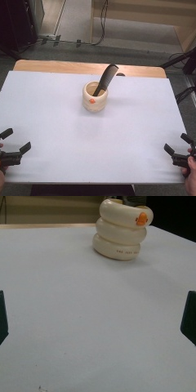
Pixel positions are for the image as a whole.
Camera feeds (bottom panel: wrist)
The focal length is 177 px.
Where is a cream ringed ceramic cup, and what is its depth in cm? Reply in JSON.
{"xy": [121, 230], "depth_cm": 32.0}
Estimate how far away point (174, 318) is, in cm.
22.9
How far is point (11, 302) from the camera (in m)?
0.205
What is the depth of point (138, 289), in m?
0.275
